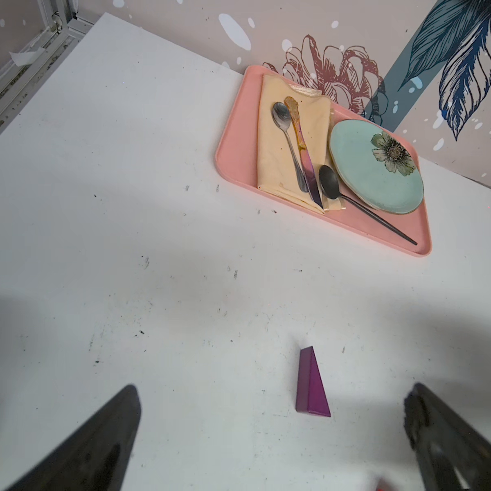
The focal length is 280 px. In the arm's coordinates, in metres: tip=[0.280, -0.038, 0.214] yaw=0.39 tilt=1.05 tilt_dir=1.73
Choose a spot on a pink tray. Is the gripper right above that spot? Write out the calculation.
Pink tray: pixel (237, 152)
Going straight down, the gripper lands at: (190, 409)
Error right in the picture ≈ 0.021 m
Error up in the picture ≈ 0.309 m
Picture right, in the arm's axes = (cos(yaw), sin(yaw)) = (cos(0.39), sin(0.39)) = (0.925, 0.380)
Picture up, in the arm's axes = (-sin(yaw), cos(yaw)) = (-0.380, 0.925)
Move = error right * picture right + error up * picture up = 0.021 * (0.925, 0.380) + 0.309 * (-0.380, 0.925) = (-0.098, 0.294) m
Target = tip + move = (0.280, -0.038) + (-0.098, 0.294) = (0.182, 0.256) m
Distance to move = sqrt((-0.098)^2 + 0.294^2) = 0.310 m
Lined up (within 0.02 m)? 0.310 >= 0.02, so no
